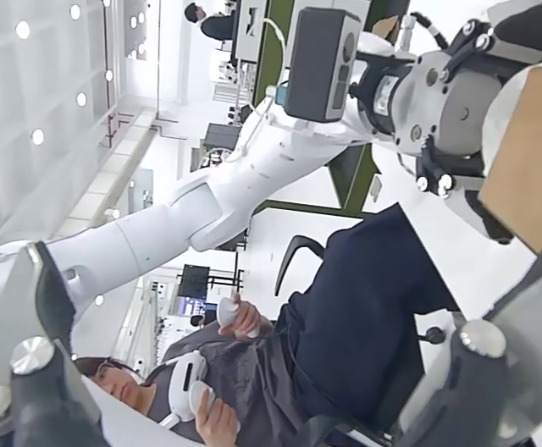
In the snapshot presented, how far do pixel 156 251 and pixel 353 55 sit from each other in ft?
1.336

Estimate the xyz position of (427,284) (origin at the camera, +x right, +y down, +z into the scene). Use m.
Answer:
(0.268, 0.107, 0.705)

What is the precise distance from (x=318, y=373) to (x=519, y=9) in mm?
760

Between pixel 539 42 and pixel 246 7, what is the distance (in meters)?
1.607

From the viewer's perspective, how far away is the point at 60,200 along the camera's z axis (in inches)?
238.03

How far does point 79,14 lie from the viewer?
6168mm

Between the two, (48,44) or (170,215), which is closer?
(170,215)

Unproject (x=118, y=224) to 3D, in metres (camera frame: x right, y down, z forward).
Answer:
(-0.219, 0.001, 0.560)

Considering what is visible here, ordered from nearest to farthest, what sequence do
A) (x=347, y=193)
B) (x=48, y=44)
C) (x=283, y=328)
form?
(x=283, y=328) → (x=347, y=193) → (x=48, y=44)

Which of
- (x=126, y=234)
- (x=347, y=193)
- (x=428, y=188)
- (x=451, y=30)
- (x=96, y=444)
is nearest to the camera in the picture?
(x=96, y=444)

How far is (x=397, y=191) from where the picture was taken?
556 mm

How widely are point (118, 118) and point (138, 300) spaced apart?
3456 mm

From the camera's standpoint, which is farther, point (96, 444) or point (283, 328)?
point (283, 328)

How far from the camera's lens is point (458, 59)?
0.246 m

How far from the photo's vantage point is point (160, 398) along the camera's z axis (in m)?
0.984

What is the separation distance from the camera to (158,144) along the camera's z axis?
672.9 centimetres

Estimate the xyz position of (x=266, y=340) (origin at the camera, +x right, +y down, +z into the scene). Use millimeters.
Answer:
(-21, 286, 989)

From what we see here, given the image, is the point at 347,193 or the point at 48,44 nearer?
the point at 347,193

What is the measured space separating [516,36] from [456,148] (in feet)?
0.272

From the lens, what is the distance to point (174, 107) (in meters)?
7.017

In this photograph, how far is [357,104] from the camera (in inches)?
13.40

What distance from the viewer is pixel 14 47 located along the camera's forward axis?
508.6cm

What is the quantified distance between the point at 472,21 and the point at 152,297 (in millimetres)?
5598
